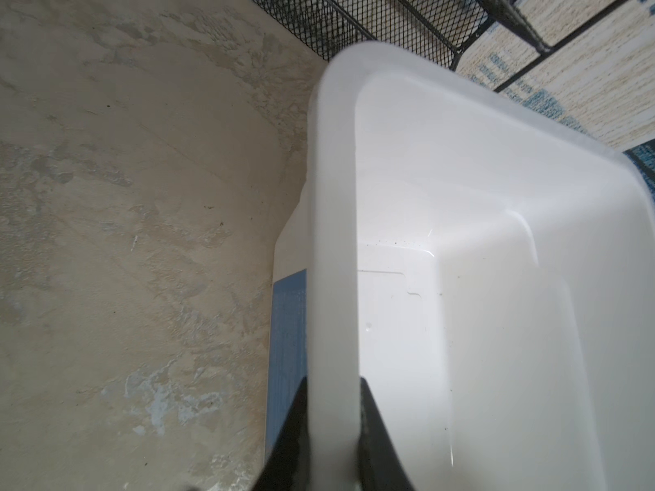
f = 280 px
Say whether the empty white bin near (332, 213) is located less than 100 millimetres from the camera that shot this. Yes.
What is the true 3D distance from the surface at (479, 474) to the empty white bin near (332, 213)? 288 millimetres.
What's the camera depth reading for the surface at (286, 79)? 293 millimetres.
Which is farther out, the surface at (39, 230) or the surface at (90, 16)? The surface at (90, 16).
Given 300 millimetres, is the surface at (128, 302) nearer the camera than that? Yes.
